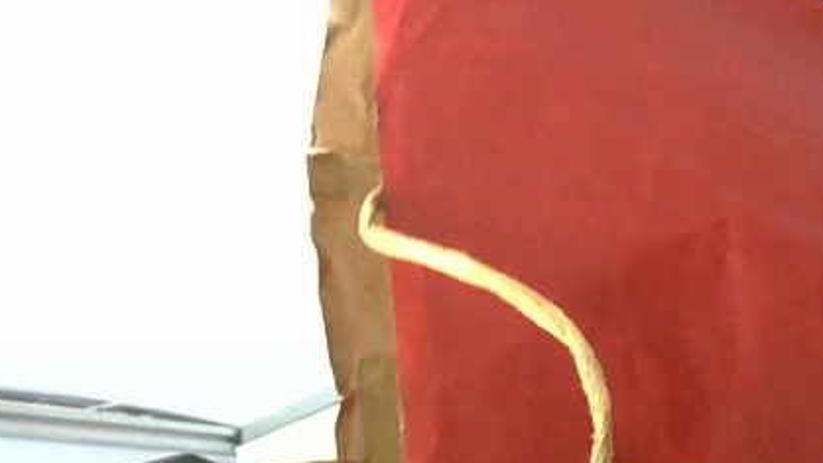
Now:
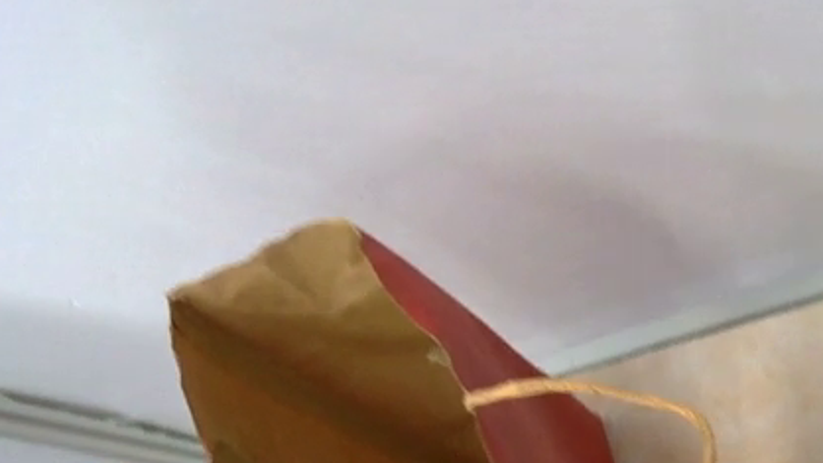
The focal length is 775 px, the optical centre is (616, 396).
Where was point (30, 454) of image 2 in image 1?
[15, 444]
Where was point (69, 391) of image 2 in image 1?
[44, 375]
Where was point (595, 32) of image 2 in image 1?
out of view
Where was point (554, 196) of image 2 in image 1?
hidden
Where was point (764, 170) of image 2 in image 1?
hidden
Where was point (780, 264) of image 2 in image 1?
hidden
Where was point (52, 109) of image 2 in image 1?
out of view
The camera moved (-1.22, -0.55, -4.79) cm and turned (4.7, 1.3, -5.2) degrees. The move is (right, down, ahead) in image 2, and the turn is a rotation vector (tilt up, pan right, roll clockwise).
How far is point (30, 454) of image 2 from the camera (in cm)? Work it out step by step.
Match in image 1: (15, 444)
Lens distortion: too large to triangulate
Depth by eye ≈ 77.2 cm
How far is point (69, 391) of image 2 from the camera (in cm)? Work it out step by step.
Match in image 1: (44, 375)
Lens distortion: too large to triangulate
Depth by eye ≈ 76.3 cm
